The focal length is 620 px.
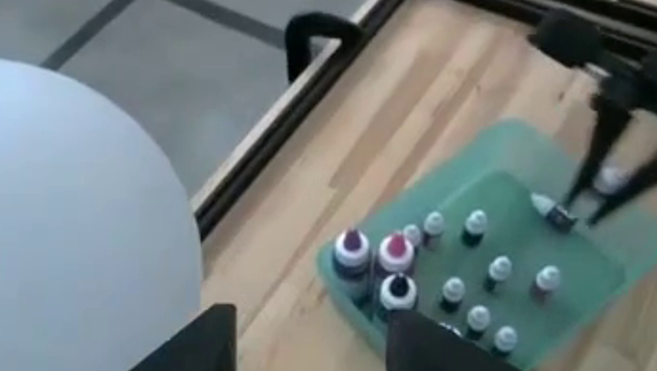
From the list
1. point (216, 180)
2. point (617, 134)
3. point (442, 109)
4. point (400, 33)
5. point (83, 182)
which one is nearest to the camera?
point (83, 182)

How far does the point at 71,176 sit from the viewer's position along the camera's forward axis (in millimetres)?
285

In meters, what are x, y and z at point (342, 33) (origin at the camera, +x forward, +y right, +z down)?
(0.767, 0.015, -0.182)

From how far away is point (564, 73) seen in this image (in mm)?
767

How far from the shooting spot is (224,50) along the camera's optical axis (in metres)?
2.073

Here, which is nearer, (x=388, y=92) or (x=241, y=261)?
(x=241, y=261)

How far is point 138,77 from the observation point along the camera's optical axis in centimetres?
200.9

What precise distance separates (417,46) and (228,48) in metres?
1.383

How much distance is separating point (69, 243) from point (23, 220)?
0.023m

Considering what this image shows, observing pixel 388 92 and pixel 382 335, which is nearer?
pixel 382 335

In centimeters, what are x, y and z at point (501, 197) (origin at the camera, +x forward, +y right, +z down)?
(66.3, 17.7, 1.4)

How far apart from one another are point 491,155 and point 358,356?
10.64 inches

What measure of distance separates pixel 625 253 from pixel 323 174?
0.307 metres

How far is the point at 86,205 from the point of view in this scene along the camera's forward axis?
11.17 inches

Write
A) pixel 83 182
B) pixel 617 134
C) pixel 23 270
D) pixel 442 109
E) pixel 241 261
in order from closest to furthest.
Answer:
pixel 23 270 → pixel 83 182 → pixel 617 134 → pixel 241 261 → pixel 442 109

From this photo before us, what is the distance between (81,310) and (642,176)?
356 mm

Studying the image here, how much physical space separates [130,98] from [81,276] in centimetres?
178.8

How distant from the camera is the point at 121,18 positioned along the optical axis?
7.208ft

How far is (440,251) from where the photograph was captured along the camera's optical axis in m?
0.627

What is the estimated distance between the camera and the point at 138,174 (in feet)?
1.004

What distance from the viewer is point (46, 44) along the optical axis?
6.948ft

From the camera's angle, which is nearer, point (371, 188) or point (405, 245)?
point (405, 245)

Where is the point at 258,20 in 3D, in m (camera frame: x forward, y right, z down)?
(2.165, -0.245, -0.566)
